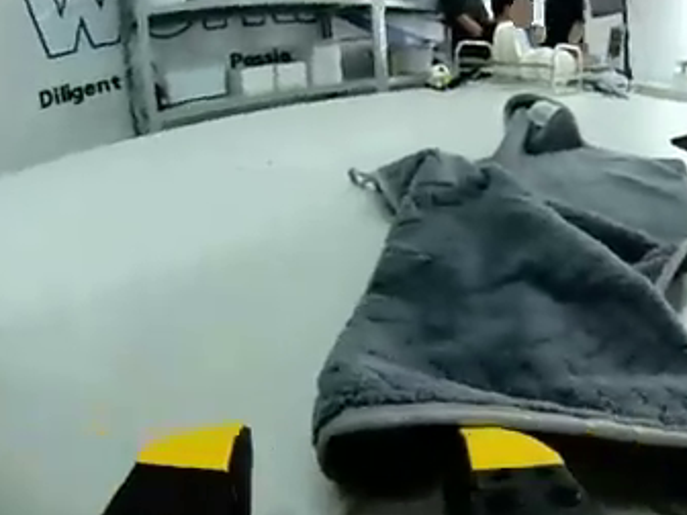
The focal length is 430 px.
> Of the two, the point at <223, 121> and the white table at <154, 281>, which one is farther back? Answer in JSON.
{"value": "point at <223, 121>"}
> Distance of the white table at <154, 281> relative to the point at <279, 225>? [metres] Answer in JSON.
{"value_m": 0.122}
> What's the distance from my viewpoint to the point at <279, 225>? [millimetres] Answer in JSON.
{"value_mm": 371}
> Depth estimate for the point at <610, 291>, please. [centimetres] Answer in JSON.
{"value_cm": 18.7}
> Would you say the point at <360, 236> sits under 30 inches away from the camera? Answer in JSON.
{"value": true}
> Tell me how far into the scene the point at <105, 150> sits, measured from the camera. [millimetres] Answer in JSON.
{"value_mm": 867}
